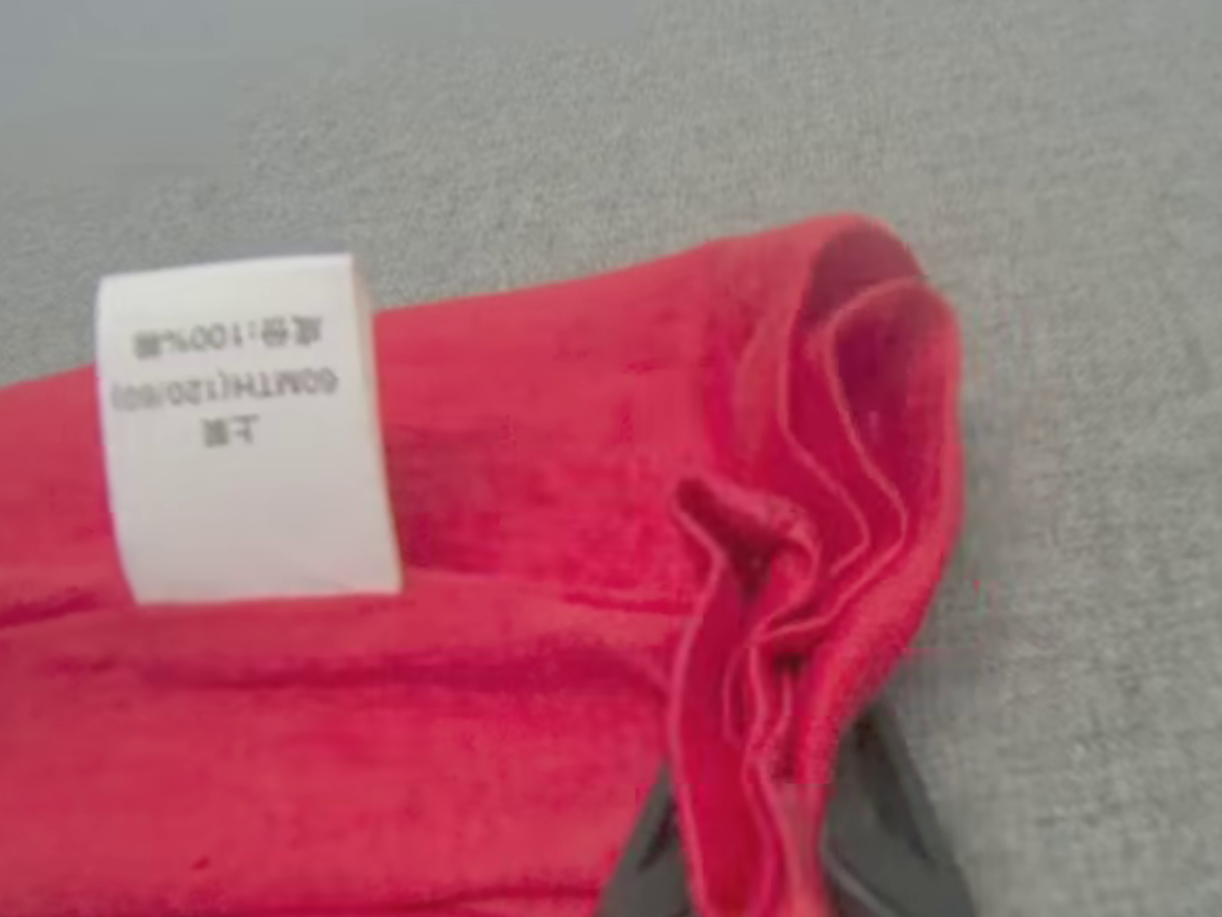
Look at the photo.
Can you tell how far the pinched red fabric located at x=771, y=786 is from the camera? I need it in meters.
0.08 m
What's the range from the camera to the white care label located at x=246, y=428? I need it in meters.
0.10 m
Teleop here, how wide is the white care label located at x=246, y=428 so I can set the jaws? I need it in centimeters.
3 cm
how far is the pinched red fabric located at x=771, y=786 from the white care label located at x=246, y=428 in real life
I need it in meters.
0.06 m
